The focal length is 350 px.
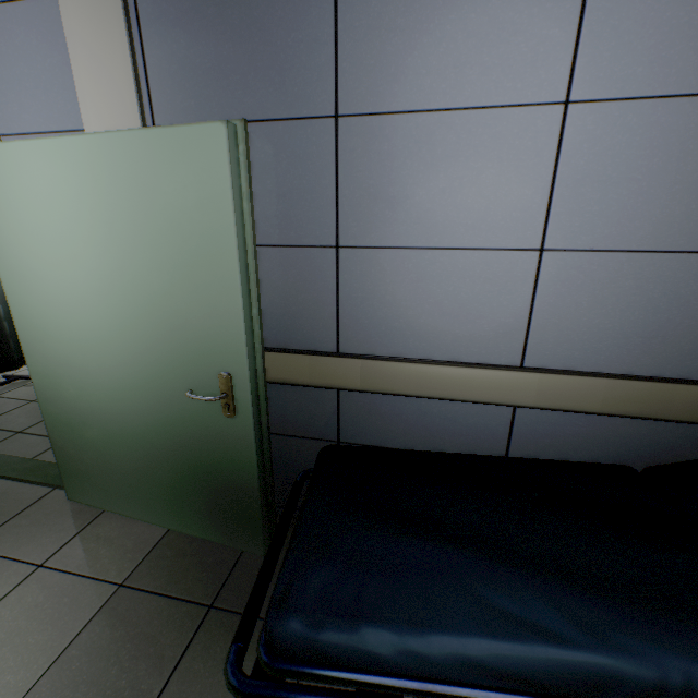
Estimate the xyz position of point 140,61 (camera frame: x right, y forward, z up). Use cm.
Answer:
(-86, 144, 119)

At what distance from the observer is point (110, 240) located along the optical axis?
1.53 m

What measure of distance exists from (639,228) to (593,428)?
2.70 feet

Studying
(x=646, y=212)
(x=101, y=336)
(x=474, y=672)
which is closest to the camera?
(x=474, y=672)

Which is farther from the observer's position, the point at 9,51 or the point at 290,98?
the point at 9,51

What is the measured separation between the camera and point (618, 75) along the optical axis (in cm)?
115

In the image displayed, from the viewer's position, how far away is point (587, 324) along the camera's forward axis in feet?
4.59

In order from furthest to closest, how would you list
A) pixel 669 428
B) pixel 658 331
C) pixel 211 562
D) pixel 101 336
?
pixel 211 562, pixel 101 336, pixel 669 428, pixel 658 331

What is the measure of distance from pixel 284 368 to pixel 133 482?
1184 mm

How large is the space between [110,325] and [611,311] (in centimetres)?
220

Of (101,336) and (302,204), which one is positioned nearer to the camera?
(302,204)

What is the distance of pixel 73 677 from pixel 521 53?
2856 mm

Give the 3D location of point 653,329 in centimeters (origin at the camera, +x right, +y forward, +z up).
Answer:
(118, 136, 7)

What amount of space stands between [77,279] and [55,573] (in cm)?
151

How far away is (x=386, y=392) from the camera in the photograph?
162cm

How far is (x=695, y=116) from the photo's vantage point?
1142 millimetres

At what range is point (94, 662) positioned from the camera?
1432 millimetres

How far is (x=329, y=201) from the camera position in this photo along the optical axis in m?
1.46

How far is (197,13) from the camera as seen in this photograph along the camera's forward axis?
1.35 meters

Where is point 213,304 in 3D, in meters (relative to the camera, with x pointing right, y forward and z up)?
(-0.57, 1.48, 0.19)

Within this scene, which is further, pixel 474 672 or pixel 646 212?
pixel 646 212

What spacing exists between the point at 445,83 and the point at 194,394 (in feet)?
5.39

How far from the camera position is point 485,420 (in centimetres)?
161
